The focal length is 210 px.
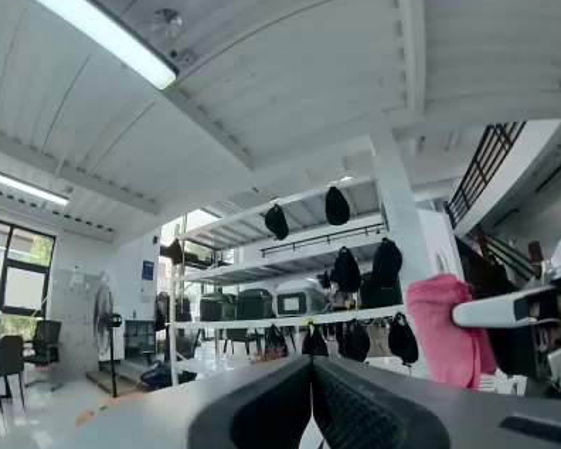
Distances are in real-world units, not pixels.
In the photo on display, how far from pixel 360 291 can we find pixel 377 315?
0.922ft

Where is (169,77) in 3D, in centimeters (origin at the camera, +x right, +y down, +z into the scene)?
(-76.7, -101.3, 128.0)

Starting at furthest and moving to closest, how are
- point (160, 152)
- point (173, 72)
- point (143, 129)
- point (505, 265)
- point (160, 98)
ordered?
point (505, 265) > point (160, 152) > point (143, 129) > point (160, 98) > point (173, 72)

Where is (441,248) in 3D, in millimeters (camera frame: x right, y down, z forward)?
(2511, 318, 2789)

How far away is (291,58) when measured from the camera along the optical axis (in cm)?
158.0

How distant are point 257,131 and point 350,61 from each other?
116.4 cm

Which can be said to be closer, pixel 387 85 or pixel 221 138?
pixel 387 85

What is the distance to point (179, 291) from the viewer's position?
5101 millimetres

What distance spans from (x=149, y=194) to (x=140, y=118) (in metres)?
1.519

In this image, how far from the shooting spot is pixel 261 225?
2013mm

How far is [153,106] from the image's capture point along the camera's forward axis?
6.093 ft

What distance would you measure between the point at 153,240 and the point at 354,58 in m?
5.690

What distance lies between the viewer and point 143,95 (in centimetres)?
172.0

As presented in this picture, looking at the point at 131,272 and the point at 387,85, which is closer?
the point at 387,85

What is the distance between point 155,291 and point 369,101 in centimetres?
575.0

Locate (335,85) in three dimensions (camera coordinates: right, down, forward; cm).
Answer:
(46.9, -130.5, 180.5)

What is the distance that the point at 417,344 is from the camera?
32.22 inches

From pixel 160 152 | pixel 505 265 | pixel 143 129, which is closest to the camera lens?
pixel 143 129

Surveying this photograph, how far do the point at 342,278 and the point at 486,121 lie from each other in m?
2.239

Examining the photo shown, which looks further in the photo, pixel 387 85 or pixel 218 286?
pixel 218 286

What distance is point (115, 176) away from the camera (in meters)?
2.677

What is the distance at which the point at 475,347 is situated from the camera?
0.466 feet

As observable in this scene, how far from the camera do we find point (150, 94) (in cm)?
154.1
